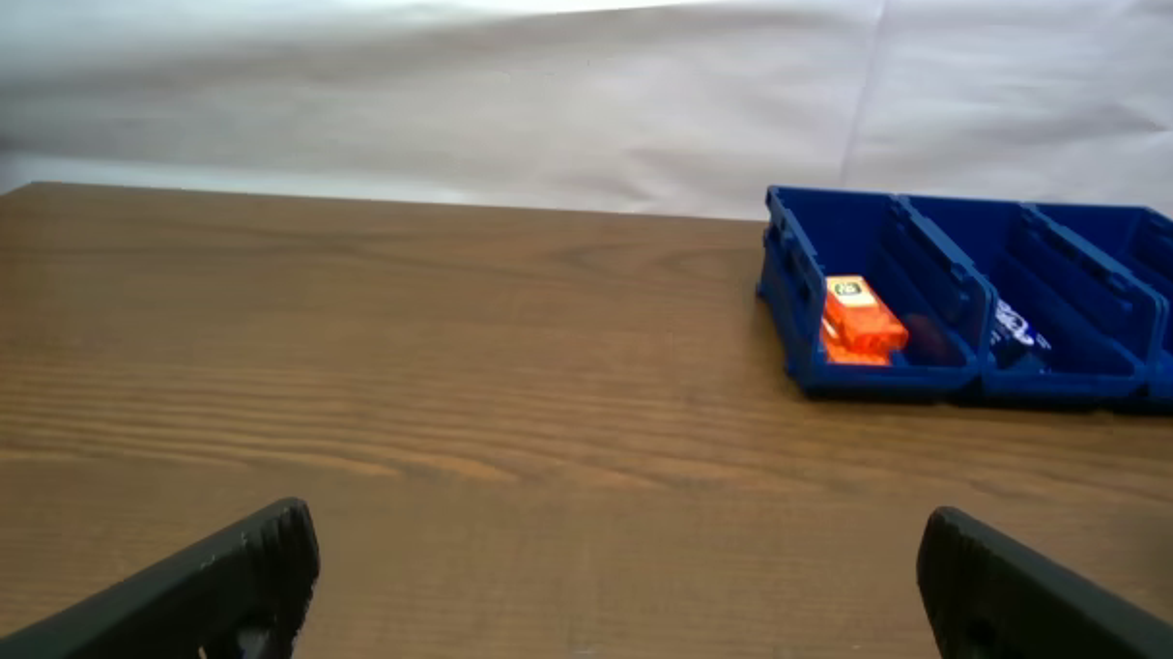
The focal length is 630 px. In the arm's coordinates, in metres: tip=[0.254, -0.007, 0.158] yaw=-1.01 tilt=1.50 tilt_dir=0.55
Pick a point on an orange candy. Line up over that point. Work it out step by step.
Orange candy: pixel (862, 325)
Spot straight below the gripper: below the image
Offset right in the image ≈ 0.150 m
Offset up in the image ≈ 0.271 m
Image right, in the arm's axes = (cos(yaw), sin(yaw)) = (cos(-1.01), sin(-1.01)) = (0.532, -0.847)
Image up, in the arm's axes = (-sin(yaw), cos(yaw)) = (0.847, 0.532)
Move = offset right * image right + offset up * image up = 0.150 * (0.532, -0.847) + 0.271 * (0.847, 0.532) = (0.309, 0.017) m
Target = tip + move = (0.254, -0.007) + (0.309, 0.017) = (0.563, 0.010) m
Length of the move = sqrt(0.309^2 + 0.017^2) = 0.309 m
Lined up already (within 0.02 m)? 0.309 >= 0.02, so no
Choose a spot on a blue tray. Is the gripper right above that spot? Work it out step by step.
Blue tray: pixel (802, 294)
Spot straight below the gripper: below the image
Offset right in the image ≈ 0.115 m
Offset up in the image ≈ 0.288 m
Image right, in the arm's axes = (cos(yaw), sin(yaw)) = (cos(-1.01), sin(-1.01)) = (0.532, -0.847)
Image up, in the arm's axes = (-sin(yaw), cos(yaw)) = (0.847, 0.532)
Move = offset right * image right + offset up * image up = 0.115 * (0.532, -0.847) + 0.288 * (0.847, 0.532) = (0.305, 0.056) m
Target = tip + move = (0.254, -0.007) + (0.305, 0.056) = (0.559, 0.049) m
Length of the move = sqrt(0.305^2 + 0.056^2) = 0.310 m
Lined up (within 0.02 m)? 0.310 >= 0.02, so no
